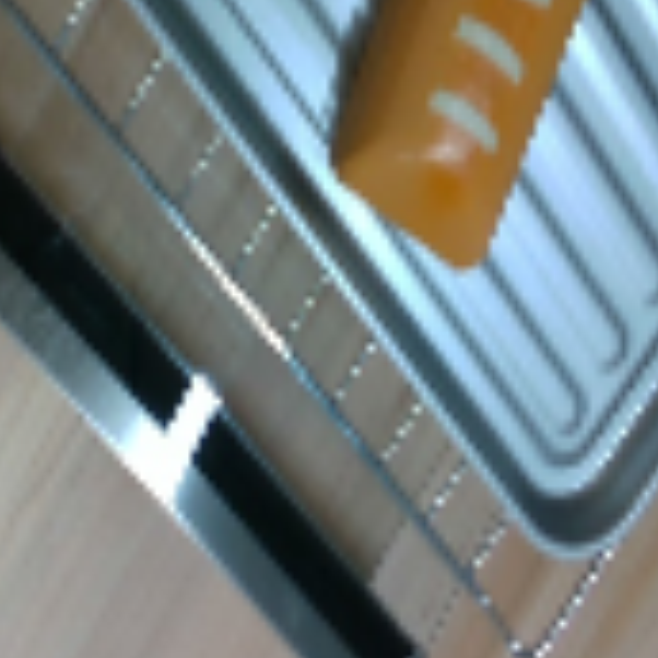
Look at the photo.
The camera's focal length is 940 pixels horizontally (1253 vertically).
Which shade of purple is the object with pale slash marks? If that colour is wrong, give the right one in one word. Orange
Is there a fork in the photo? No, there isn't one.
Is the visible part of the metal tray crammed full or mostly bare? The visible part of the tray is mostly bare.
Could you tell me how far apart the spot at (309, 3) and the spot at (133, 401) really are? 11.9 cm
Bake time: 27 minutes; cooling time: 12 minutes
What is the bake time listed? 27 minutes
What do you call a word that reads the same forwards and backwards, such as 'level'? It is called a palindrome.
